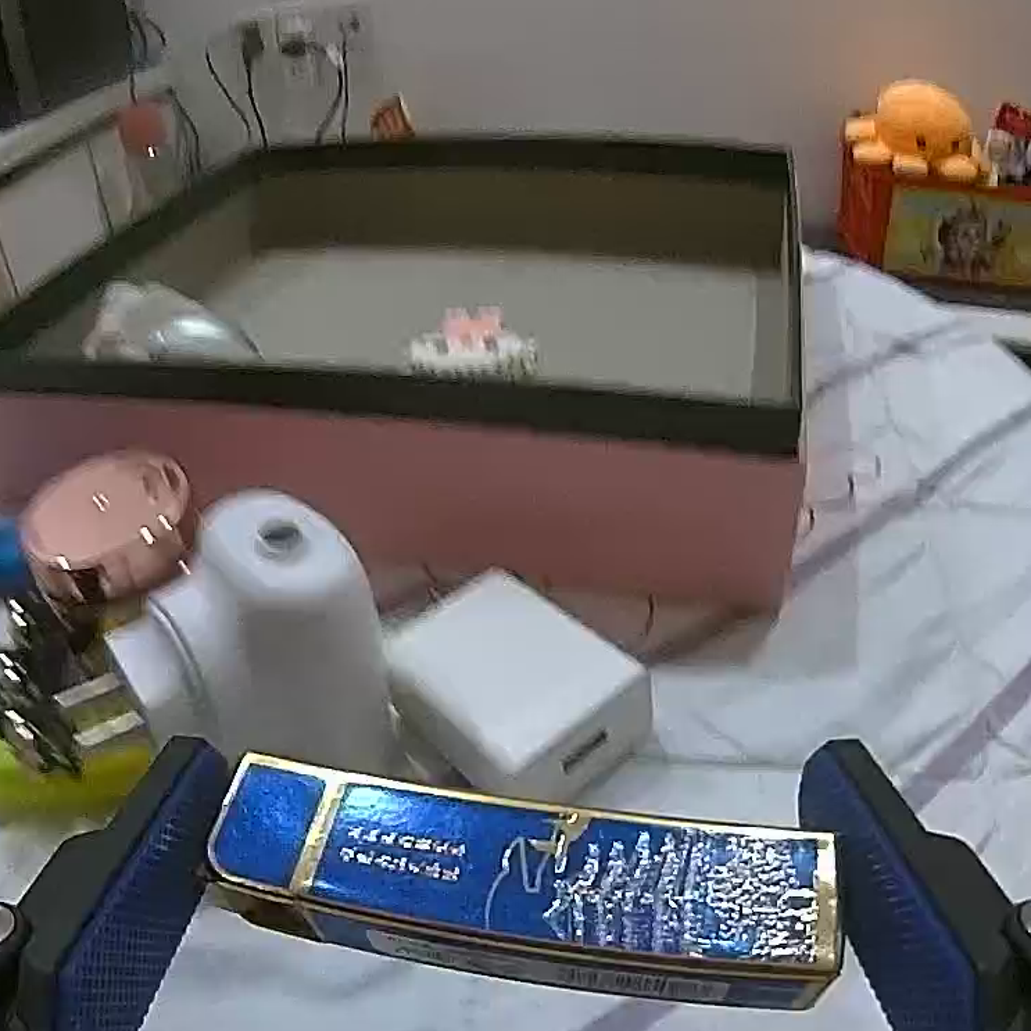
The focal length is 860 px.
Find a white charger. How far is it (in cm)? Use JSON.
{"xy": [521, 680], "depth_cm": 17.1}
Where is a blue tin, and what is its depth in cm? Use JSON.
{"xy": [527, 874], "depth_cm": 9.0}
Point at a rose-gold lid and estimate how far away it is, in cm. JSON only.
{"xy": [107, 523], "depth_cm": 17.9}
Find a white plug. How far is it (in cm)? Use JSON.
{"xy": [278, 632], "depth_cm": 15.3}
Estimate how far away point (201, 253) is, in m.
0.381
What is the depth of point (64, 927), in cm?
6.8
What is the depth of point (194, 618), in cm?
15.4
